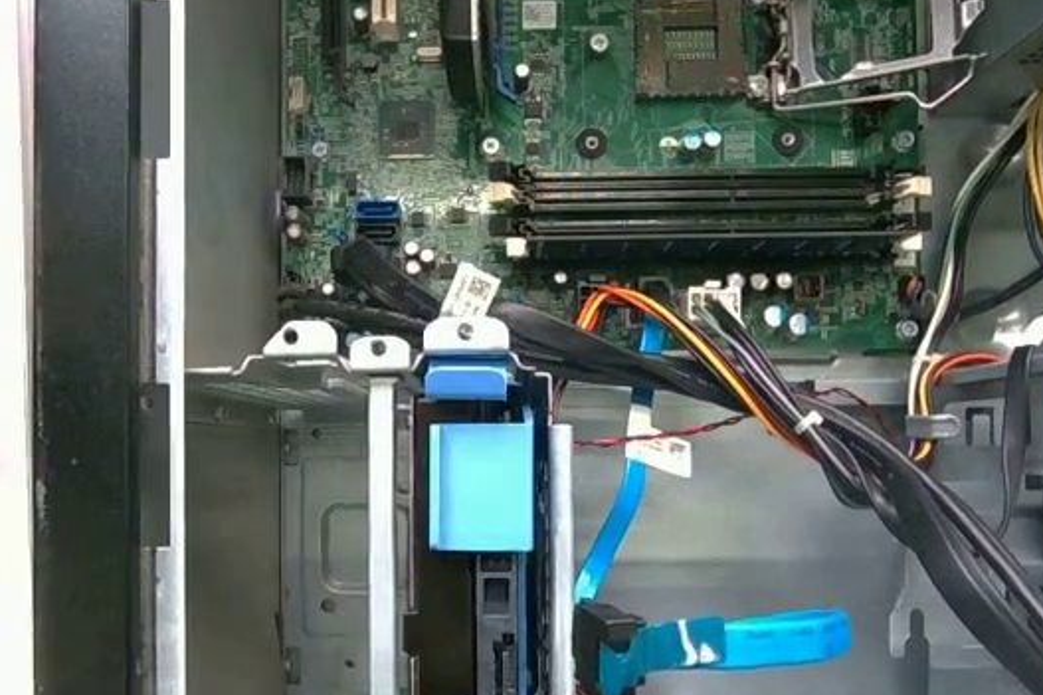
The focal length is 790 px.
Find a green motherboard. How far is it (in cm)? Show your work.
Position in the image: (622, 54)
Opposite edges: (286, 147), (920, 152)
Span in the image = √((920 − 286)² + (152 − 147)²) = 634 px
Physical span ≈ 24.3 cm
Distance from the camera = focal length × physical span ÷ span in the image = 790 × 24.3 ÷ 634 = 30.3 cm
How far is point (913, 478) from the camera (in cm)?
22.3
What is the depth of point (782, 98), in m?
0.294
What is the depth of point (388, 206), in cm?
30.0
